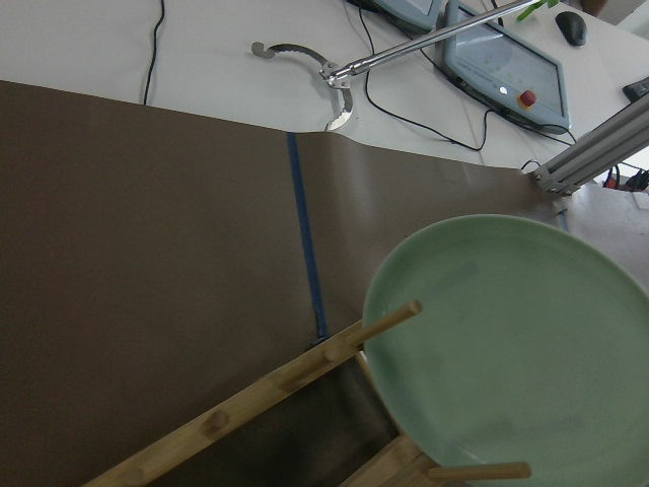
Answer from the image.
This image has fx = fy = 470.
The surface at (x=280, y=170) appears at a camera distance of 474 millimeters.
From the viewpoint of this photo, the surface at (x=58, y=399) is 321 millimeters away.
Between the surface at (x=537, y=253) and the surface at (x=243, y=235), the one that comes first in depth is the surface at (x=537, y=253).
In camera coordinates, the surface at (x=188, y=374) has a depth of 358 millimeters.
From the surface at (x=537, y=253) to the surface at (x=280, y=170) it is 251 millimeters.
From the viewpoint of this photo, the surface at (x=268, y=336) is 395 millimeters away.
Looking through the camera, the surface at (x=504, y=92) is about 840 millimeters away.
